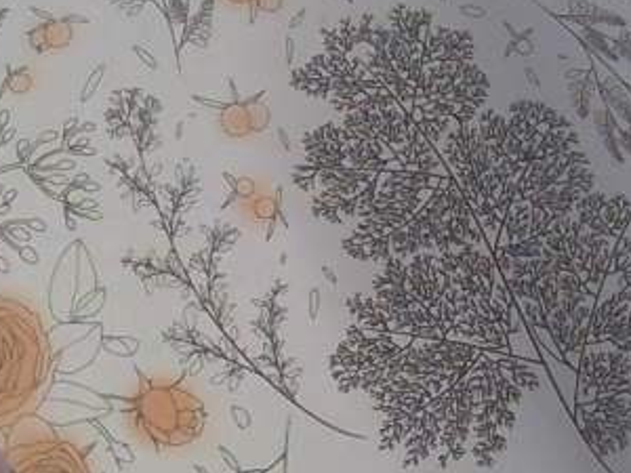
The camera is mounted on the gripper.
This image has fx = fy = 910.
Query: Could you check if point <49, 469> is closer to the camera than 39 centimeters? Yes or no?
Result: Yes
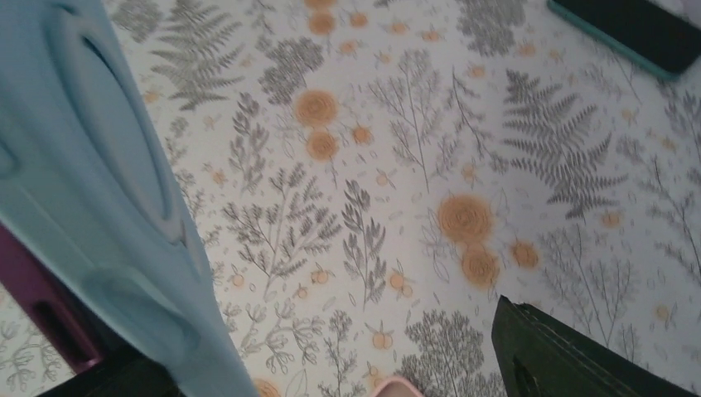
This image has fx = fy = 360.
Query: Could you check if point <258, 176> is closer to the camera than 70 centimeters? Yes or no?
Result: Yes
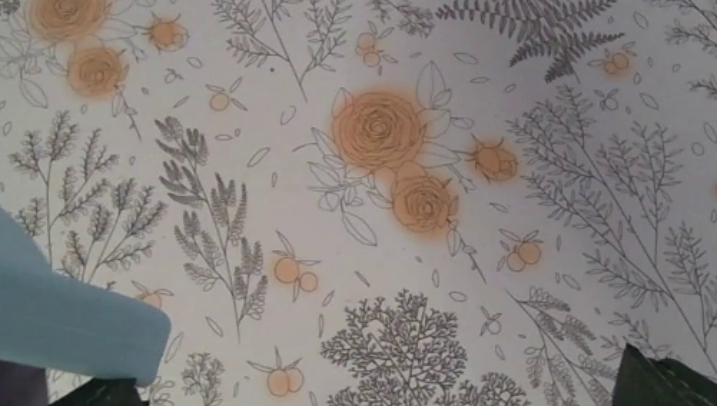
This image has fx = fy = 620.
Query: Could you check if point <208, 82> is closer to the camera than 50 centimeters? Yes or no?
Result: Yes
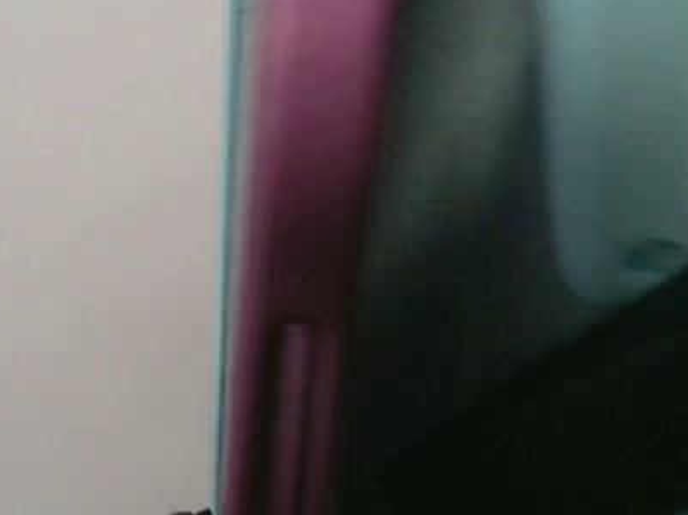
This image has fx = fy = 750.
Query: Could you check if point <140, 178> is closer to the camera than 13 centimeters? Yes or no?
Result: No
